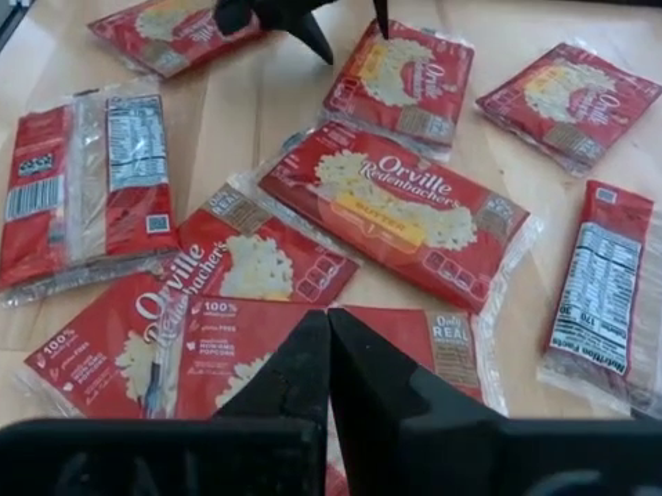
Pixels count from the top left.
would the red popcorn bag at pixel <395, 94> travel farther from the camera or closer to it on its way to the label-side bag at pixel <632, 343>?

Closer

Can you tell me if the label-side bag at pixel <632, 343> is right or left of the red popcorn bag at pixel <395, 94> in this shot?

Right

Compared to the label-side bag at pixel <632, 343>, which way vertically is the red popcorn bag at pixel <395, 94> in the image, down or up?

Up

